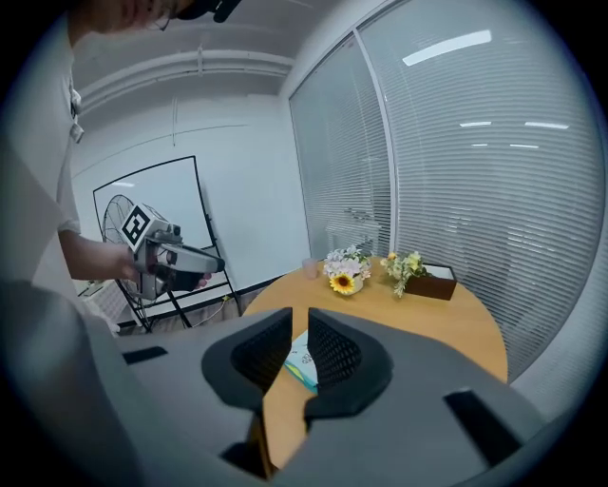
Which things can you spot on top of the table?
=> Flowers, a dark box, a small cup and a colourful packet-like item
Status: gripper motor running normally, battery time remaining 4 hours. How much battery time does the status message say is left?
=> 4 hours
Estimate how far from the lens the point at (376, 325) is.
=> The depth is 7.5 centimetres.
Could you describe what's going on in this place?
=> A person in a light shirt stands at the left holding a gripper-like device with a black-and-white marker on it. In front of the camera's own gripper is a round wooden table with flowers and a few small items. Behind are a whiteboard on a stand, a fan and glass panels with blinds.
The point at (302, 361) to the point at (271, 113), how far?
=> ~234.2 centimetres
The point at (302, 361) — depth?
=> It's roughly 31.1 centimetres from the lens.
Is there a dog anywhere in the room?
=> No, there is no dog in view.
